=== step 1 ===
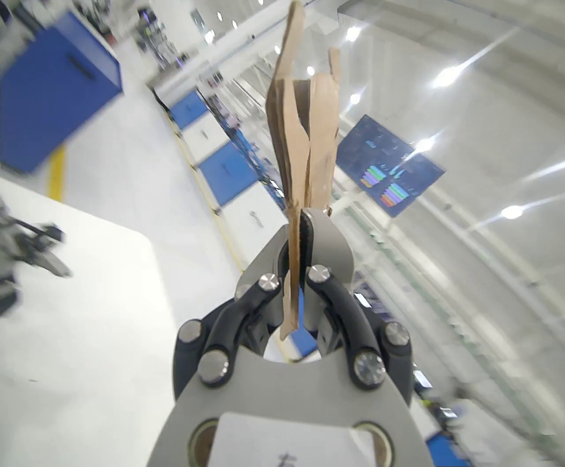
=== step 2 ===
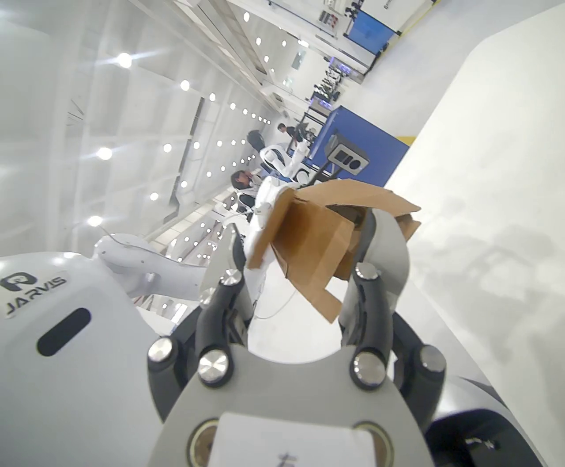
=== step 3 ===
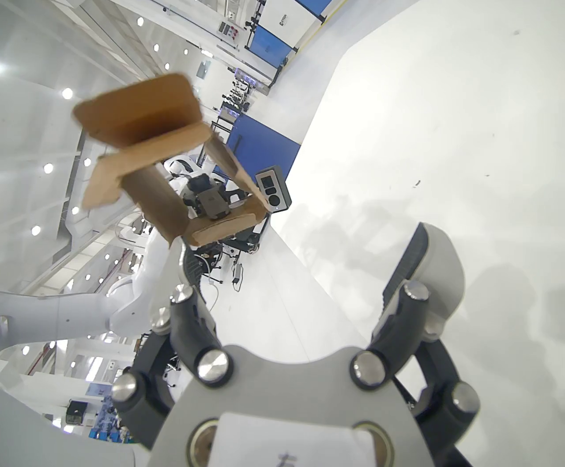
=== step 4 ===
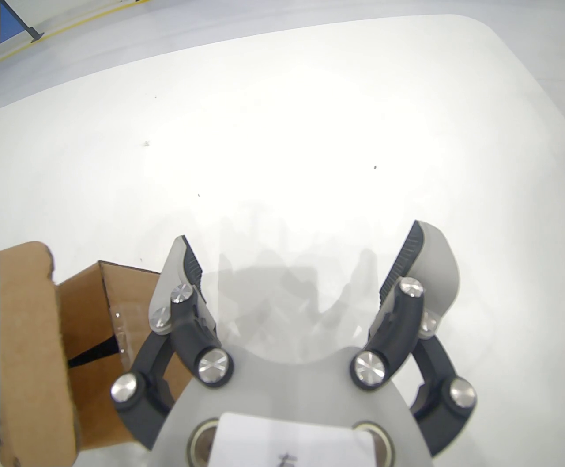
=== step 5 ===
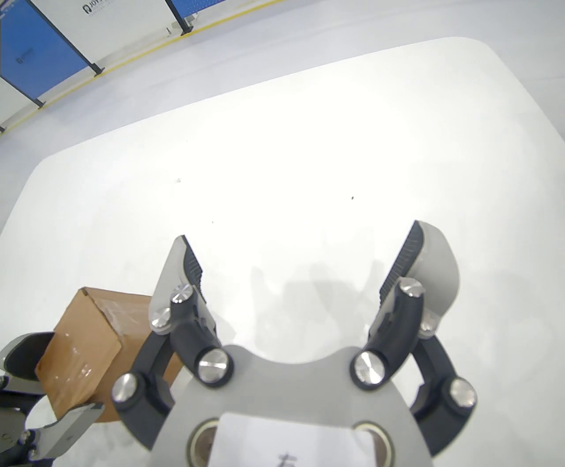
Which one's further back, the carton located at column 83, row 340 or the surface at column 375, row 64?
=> The surface at column 375, row 64, I'd say.
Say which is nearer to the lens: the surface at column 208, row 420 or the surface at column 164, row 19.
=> The surface at column 208, row 420, by the look of it.
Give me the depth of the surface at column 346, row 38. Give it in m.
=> The camera is 1.49 m from the surface at column 346, row 38.
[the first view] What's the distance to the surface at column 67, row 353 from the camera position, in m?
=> Depth: 0.38 m.
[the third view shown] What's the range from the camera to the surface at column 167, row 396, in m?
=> The camera is 0.07 m from the surface at column 167, row 396.
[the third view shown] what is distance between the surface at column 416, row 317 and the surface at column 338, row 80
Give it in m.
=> They're about 0.74 m apart.
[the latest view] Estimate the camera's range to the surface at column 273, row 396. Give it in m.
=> About 0.05 m from the camera.
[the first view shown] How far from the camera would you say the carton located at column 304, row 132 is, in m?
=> About 0.09 m from the camera.
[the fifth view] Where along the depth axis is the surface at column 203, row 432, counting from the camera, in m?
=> It's roughly 0.05 m from the lens.
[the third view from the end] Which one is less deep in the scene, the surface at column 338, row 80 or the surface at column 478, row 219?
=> The surface at column 478, row 219, I think.
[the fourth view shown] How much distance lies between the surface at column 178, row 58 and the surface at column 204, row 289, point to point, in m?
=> Close to 0.33 m.
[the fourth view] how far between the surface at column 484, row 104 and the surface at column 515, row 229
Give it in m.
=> About 0.14 m, straight-line.
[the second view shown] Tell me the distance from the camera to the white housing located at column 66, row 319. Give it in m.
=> Around 0.23 m.
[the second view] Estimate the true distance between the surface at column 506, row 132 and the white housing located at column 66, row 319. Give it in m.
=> Estimated: 0.72 m.
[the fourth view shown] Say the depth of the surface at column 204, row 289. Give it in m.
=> Maybe 0.17 m.
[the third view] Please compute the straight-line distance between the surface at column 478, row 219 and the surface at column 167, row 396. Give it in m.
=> Roughly 0.27 m.
